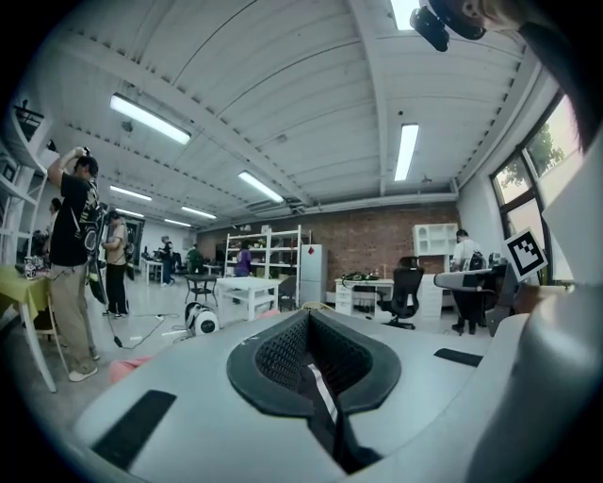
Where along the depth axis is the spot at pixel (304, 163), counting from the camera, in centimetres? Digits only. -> 250.0
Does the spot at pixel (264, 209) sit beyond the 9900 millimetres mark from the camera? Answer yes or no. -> No.
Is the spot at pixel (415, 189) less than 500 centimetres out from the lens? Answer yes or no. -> Yes.
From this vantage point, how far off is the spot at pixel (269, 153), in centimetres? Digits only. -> 221.7
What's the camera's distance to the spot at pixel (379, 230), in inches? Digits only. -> 130.3
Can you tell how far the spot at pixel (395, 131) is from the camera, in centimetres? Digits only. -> 154.8
